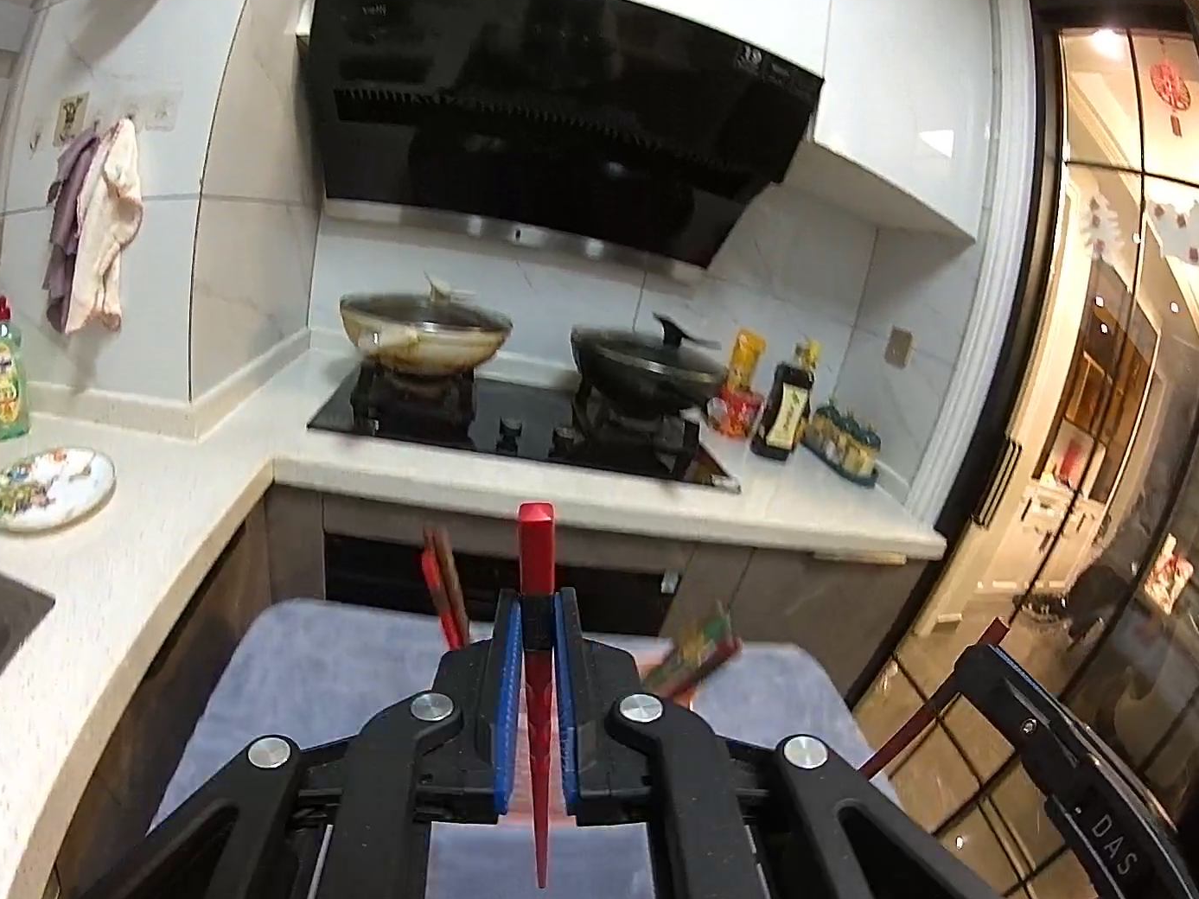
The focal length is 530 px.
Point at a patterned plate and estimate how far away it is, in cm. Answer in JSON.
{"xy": [81, 475], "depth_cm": 50.0}
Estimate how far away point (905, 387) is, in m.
1.08
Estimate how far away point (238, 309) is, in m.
0.77
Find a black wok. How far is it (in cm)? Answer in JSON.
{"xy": [647, 378], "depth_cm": 90.2}
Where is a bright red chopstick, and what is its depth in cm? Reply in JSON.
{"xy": [542, 682], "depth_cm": 12.2}
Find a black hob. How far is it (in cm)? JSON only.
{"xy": [465, 413], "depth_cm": 96.3}
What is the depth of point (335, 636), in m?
0.51
